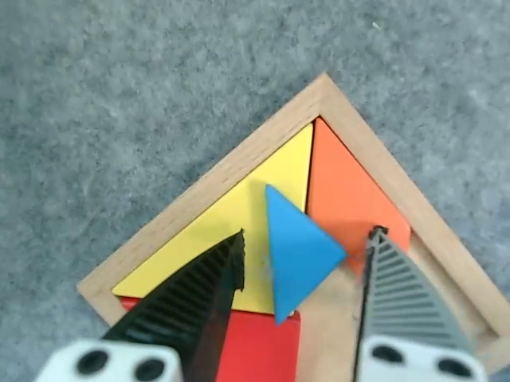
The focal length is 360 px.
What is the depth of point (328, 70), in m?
0.130
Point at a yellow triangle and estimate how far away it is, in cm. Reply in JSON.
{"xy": [240, 210], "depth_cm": 13.1}
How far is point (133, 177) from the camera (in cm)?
14.3
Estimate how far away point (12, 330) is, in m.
0.158
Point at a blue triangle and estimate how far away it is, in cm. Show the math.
Position in the image: (305, 254)
Edge pixels: (270, 254), (343, 248)
Size in the image = √((343 − 270)² + (254 − 248)²) = 73 px
True size ≈ 2.5 cm
Distance from the camera = focal length × true size ÷ size in the image = 360 × 2.5 ÷ 73 = 12.3 cm
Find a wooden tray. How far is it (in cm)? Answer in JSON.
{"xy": [480, 308], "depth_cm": 13.4}
